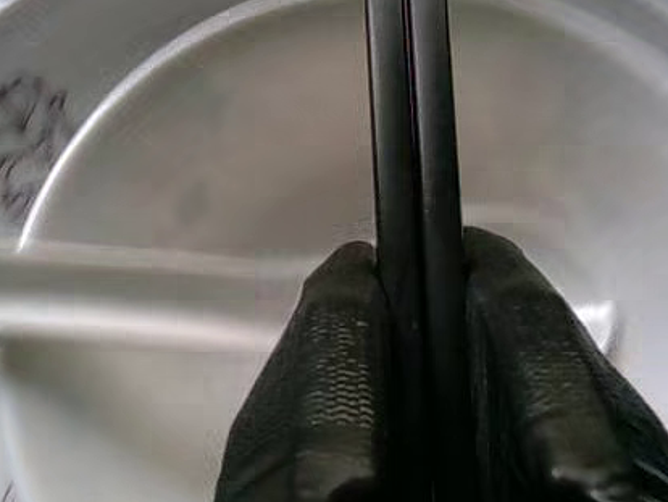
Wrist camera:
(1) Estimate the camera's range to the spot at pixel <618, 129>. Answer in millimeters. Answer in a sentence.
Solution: The distance between the lens and the spot at pixel <618, 129> is 131mm.
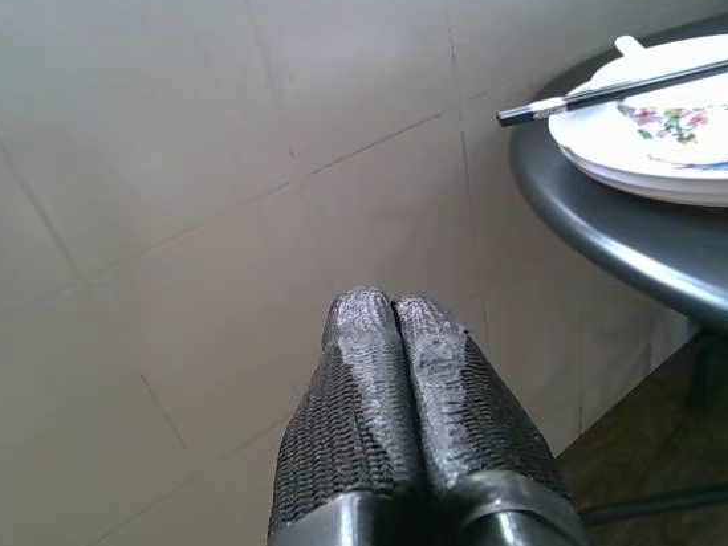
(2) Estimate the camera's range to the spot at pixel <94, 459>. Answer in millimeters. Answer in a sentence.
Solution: The distance between the lens and the spot at pixel <94, 459> is 471mm.
